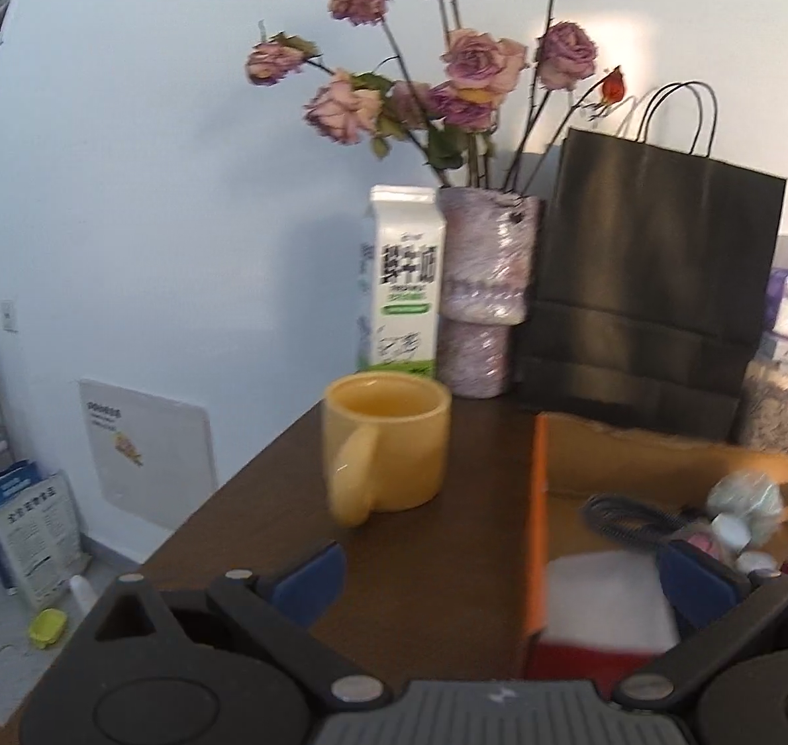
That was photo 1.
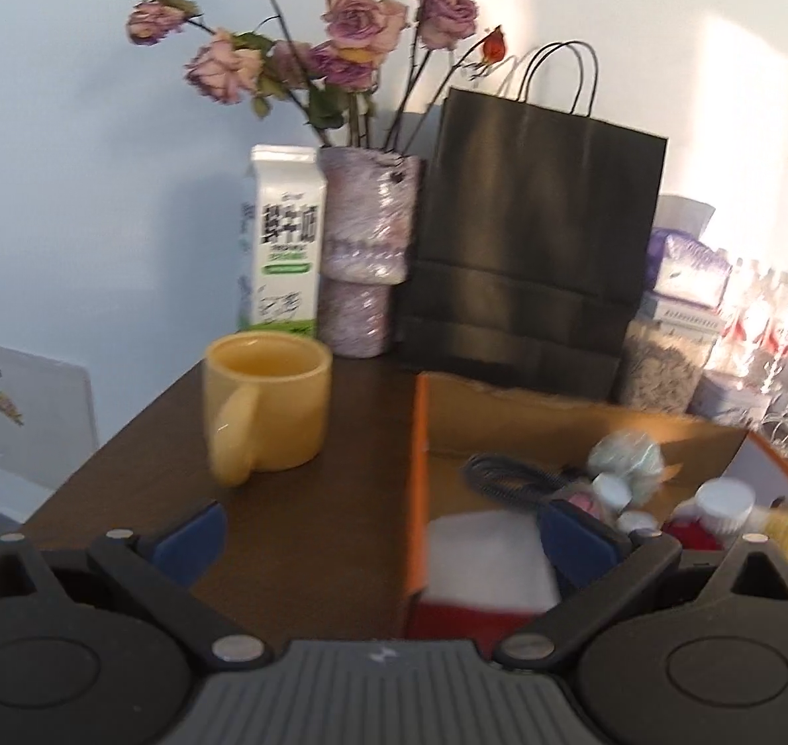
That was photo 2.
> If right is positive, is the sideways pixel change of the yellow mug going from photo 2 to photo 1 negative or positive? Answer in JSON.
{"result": "positive"}
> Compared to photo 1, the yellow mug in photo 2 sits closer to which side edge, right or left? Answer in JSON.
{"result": "left"}
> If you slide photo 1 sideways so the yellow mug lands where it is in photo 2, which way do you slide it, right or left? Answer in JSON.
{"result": "left"}
